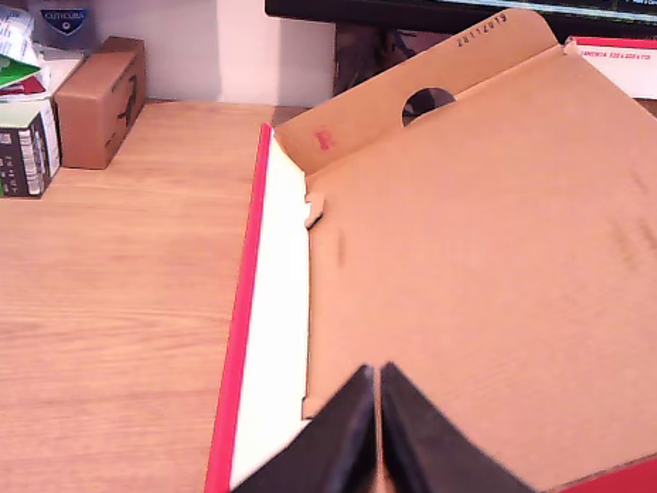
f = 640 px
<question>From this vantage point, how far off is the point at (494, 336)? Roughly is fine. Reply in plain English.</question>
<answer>The estimated depth of the point at (494, 336) from the camera is 10 in.</answer>
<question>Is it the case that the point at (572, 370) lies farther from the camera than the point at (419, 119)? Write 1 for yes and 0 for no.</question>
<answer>0</answer>
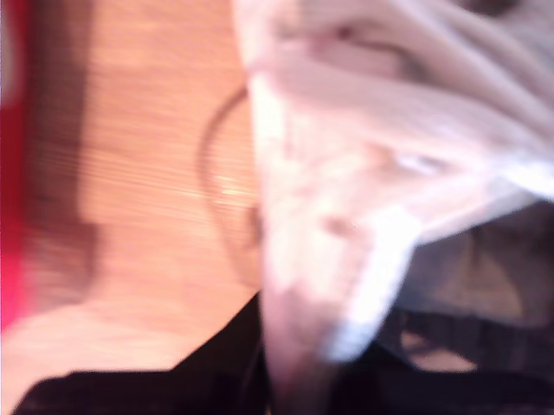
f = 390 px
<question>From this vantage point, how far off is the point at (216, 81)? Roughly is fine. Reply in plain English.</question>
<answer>The estimated depth of the point at (216, 81) from the camera is 6 in.</answer>
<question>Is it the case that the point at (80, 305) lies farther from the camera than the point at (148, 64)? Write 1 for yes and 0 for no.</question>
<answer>1</answer>
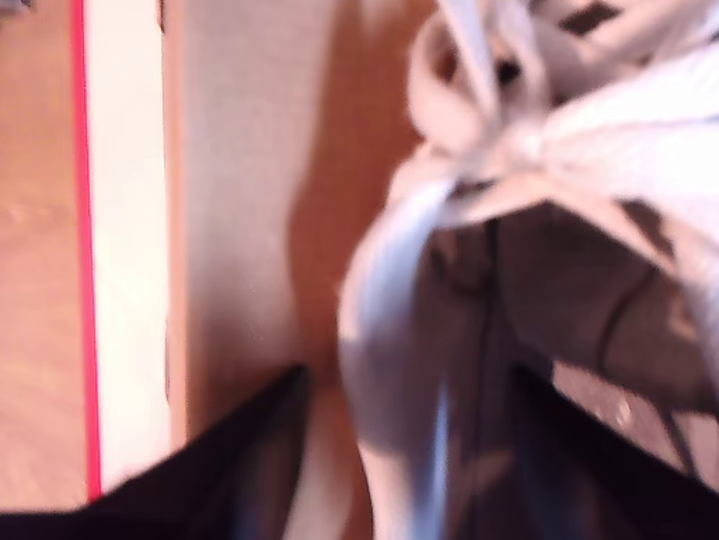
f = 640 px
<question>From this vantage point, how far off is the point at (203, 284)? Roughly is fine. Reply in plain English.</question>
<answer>The estimated depth of the point at (203, 284) from the camera is 5 in.</answer>
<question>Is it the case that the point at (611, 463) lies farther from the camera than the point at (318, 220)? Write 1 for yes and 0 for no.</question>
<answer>0</answer>
